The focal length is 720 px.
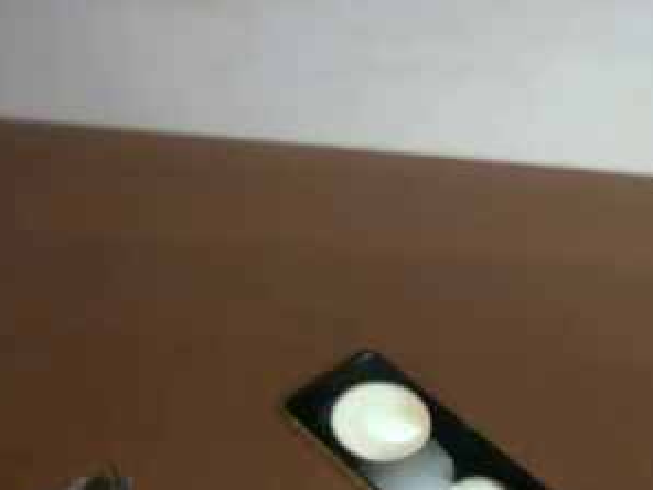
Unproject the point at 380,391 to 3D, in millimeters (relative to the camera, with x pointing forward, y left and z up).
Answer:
(424, -33, -87)

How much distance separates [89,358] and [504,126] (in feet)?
1.279

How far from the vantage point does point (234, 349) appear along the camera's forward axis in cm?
45.7

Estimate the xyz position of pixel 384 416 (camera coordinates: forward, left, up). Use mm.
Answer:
(411, -34, -98)

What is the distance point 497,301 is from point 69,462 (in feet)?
0.927

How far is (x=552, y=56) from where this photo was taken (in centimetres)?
59.4

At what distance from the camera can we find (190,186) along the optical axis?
597 mm

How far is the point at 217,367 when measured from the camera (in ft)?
1.460

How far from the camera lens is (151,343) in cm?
45.9

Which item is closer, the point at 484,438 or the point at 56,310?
the point at 484,438

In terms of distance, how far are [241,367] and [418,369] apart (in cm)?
10.7

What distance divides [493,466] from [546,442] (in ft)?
0.134

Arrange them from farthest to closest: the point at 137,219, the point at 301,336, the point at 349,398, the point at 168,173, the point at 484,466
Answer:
the point at 168,173, the point at 137,219, the point at 301,336, the point at 349,398, the point at 484,466

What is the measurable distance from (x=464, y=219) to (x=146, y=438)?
0.980 feet

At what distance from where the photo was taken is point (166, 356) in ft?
1.478

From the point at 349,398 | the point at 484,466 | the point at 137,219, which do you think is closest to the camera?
the point at 484,466

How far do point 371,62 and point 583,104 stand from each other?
0.630 ft

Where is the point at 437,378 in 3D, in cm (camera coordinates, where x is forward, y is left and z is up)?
(44.2, -7.0, -8.3)

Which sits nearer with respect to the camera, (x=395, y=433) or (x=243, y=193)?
(x=395, y=433)

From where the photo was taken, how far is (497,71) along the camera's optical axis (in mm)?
606

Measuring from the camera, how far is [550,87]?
2.004 ft

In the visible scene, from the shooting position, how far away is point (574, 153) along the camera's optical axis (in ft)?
2.129

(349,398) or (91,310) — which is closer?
(349,398)
